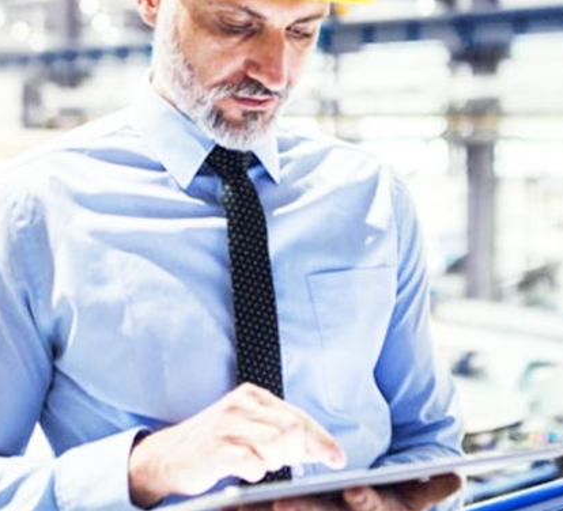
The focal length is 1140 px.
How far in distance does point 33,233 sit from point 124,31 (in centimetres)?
1842

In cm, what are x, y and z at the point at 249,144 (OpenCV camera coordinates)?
(-4, -13, 132)

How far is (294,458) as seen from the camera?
1.05 m

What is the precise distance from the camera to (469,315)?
335 inches

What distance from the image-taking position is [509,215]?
45.2ft

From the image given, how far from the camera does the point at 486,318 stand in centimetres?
835

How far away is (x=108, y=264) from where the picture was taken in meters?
1.23

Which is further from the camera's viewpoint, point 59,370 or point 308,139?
point 308,139

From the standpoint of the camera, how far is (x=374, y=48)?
8.76 meters

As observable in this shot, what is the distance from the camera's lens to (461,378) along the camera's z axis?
8.83 meters

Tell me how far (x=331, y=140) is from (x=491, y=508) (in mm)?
676

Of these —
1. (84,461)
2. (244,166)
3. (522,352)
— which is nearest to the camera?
(84,461)

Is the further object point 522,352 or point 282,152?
point 522,352

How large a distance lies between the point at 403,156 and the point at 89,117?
295cm

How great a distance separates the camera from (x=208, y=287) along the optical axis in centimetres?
127

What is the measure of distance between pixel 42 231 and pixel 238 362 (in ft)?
0.83

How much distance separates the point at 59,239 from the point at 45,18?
19851mm

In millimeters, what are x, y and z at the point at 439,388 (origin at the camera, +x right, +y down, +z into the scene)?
(200, 167, 1449)

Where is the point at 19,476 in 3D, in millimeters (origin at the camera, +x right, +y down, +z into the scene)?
(-257, 216, 1141)

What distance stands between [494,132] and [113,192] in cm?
704

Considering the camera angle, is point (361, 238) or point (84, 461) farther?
point (361, 238)

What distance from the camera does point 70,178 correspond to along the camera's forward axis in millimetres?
1260

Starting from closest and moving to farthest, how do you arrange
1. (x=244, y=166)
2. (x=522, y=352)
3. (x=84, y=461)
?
(x=84, y=461) < (x=244, y=166) < (x=522, y=352)
